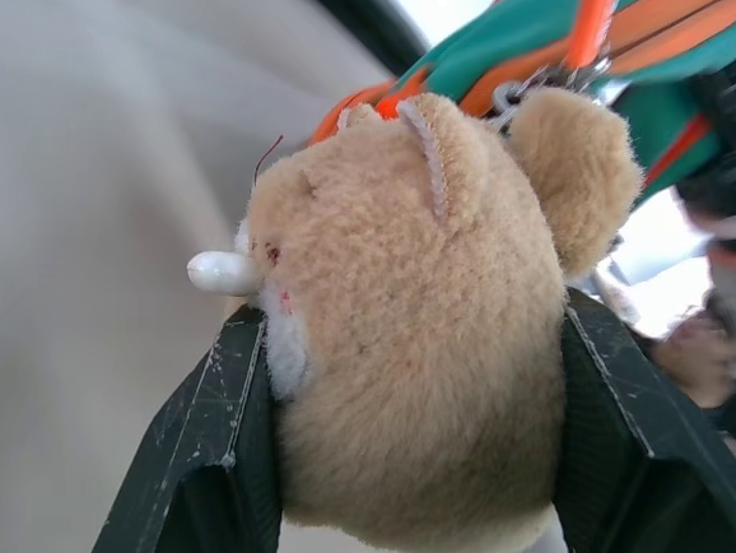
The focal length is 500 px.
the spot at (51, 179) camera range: 157 mm
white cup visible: no
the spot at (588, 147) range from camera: 87 mm
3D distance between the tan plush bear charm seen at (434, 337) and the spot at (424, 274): 9 mm
